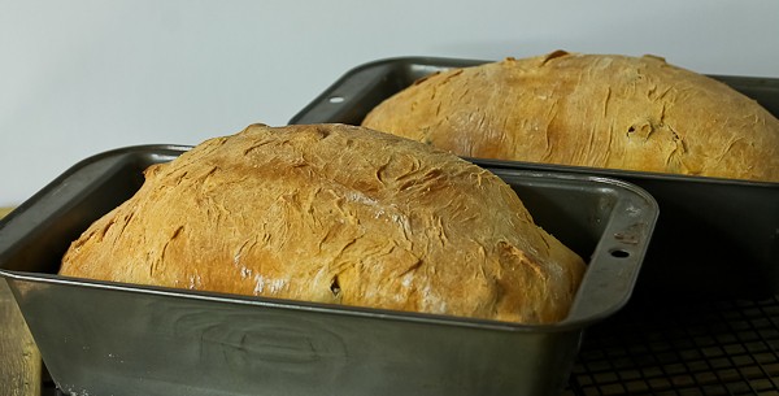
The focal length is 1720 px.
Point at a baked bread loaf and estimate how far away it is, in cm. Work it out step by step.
Pixel: (333, 226)
Edges: (95, 222), (582, 261)
Size in pixels = sqrt((582 - 95)^2 + (261 - 222)^2) = 489 px
Actual size ≈ 20.5 cm
Depth = focal length * actual size / size in pixels = 1720 * 20.5 / 489 = 72.1 cm
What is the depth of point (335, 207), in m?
0.72
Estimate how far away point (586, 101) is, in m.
0.89
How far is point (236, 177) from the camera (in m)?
0.74
